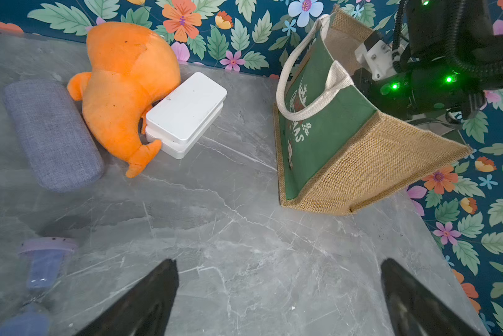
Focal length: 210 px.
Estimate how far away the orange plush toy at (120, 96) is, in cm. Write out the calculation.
Actual size ≈ 17.8 cm
Edges: (105, 148), (141, 26)
Apparent size = √((141 - 105)² + (148 - 26)²) = 127 px
Distance = focal length × actual size / apparent size = 210 × 17.8 / 127 = 29.4 cm
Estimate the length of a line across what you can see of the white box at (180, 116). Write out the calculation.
Actual size ≈ 13.6 cm
Edges: (161, 140), (211, 79)
Apparent size = √((211 - 161)² + (140 - 79)²) = 79 px
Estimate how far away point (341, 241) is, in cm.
41.1
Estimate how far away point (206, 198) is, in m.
0.33
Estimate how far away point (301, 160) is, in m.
0.36
